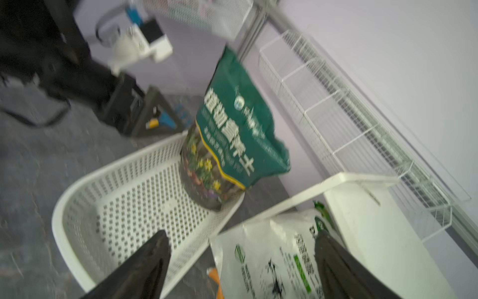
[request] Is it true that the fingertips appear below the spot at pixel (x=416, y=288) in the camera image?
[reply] No
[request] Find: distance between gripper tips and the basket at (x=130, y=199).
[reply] 39.6cm
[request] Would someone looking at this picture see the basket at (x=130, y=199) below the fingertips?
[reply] No
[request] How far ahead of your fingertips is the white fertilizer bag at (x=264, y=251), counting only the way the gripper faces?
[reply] 12.0cm
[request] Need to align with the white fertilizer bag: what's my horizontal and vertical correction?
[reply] Right by 4.1cm and down by 19.5cm
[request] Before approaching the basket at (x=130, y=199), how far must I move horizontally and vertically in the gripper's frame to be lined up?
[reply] Left by 25.8cm and down by 19.2cm
